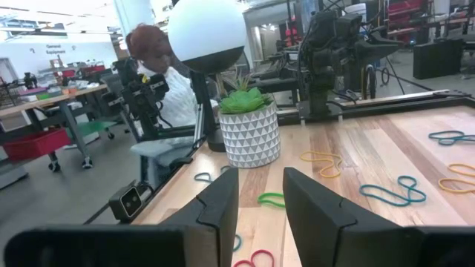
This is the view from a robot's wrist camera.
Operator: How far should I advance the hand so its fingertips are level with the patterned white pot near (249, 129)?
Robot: 15.0 inches.
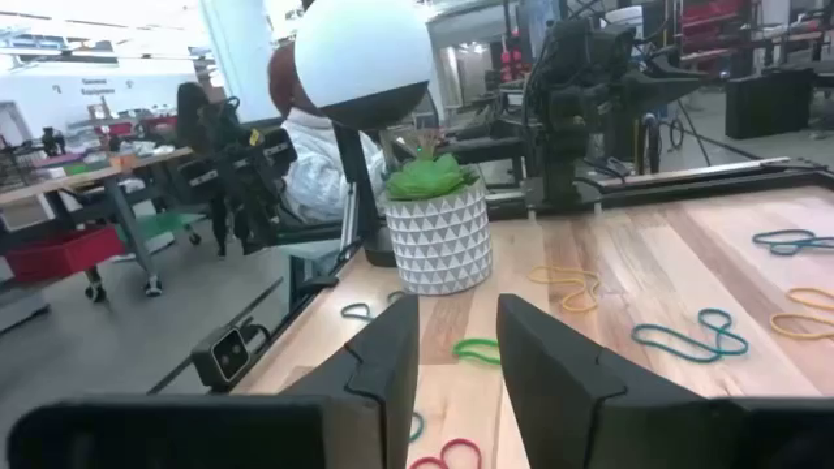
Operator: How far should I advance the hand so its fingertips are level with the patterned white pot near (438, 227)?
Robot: 15.0 inches.
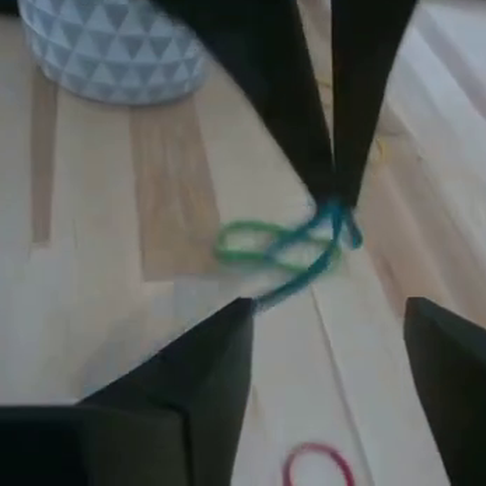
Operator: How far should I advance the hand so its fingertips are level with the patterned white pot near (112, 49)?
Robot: 7.7 inches.
